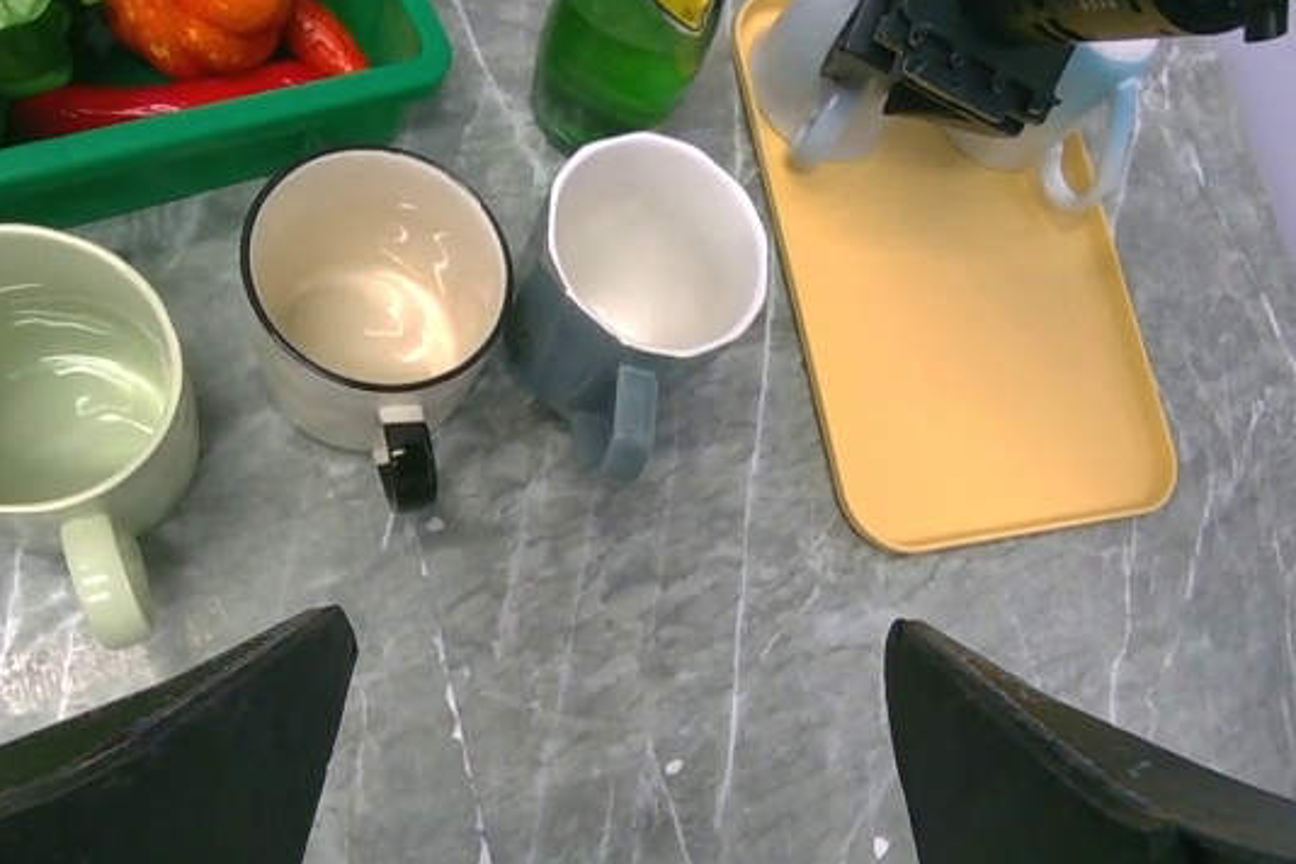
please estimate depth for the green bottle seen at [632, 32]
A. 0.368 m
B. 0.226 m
A. 0.368 m
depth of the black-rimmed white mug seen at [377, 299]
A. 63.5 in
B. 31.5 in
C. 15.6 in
C. 15.6 in
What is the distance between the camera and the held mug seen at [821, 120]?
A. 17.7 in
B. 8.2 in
A. 17.7 in
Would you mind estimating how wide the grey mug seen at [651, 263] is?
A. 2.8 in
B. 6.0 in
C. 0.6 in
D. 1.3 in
A. 2.8 in
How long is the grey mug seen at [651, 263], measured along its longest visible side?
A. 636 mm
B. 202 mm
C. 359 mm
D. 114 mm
D. 114 mm
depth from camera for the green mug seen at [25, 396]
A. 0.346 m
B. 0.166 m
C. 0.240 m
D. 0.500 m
A. 0.346 m
